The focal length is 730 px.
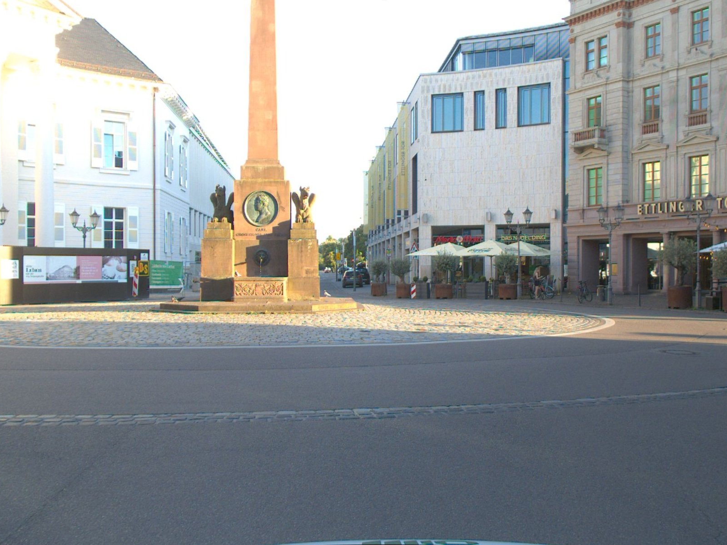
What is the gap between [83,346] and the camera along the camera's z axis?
1379 centimetres

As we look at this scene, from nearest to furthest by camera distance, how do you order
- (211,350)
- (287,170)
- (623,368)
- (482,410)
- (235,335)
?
(482,410), (623,368), (211,350), (235,335), (287,170)

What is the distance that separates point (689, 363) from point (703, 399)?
3568mm

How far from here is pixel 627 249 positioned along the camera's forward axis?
4167cm

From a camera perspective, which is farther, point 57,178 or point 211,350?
point 57,178

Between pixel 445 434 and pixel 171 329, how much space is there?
11205 millimetres

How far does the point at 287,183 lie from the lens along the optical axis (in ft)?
75.9

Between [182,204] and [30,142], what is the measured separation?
46.7ft

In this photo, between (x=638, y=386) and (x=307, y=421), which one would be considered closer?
(x=307, y=421)

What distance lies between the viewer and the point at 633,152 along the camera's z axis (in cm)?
4152

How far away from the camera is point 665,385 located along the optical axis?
9.68 metres

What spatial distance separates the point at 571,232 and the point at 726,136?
10.6 meters

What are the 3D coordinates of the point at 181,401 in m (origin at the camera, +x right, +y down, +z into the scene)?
(-2.06, 1.39, 8.38)

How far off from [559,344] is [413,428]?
7797mm

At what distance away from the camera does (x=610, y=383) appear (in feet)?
31.9

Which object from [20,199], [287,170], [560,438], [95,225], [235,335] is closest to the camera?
[560,438]

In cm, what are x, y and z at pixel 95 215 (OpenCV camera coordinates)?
(-1682, -343, 4651)

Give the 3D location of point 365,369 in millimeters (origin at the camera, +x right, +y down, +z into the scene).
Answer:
(35, 1346, 10642)

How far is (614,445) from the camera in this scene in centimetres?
640

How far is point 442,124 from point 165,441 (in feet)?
149

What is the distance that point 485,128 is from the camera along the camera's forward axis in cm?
4832

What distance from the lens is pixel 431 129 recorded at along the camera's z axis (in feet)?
164

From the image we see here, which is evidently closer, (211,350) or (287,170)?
(211,350)
